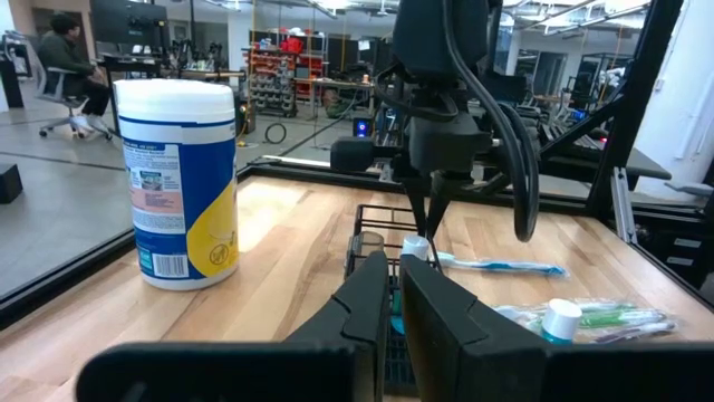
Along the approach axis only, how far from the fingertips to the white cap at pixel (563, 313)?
around 7.4 in

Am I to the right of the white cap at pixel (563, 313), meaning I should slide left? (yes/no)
no

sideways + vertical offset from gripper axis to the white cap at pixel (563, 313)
right 7.2 in, down 6.2 in

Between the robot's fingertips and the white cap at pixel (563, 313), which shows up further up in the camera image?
the robot's fingertips

